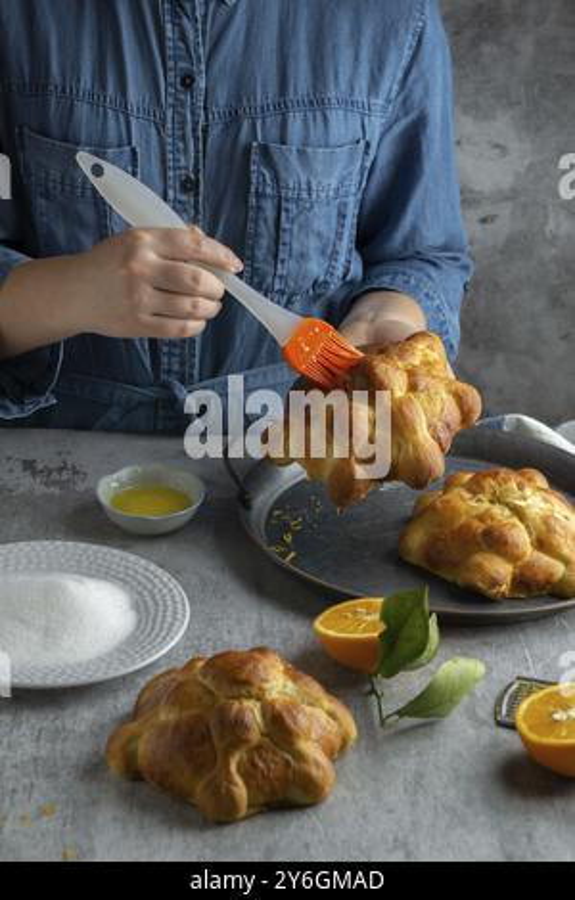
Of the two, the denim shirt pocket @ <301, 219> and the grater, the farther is the denim shirt pocket.
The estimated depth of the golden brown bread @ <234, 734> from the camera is 102.0 cm.
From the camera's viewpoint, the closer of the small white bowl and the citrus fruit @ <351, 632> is the citrus fruit.
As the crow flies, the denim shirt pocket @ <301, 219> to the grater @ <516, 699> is 49.0 cm.
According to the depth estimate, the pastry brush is 122.0 cm from the camera.
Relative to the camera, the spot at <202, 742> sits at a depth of 102.5 cm.
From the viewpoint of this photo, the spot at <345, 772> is 104.6 cm away.
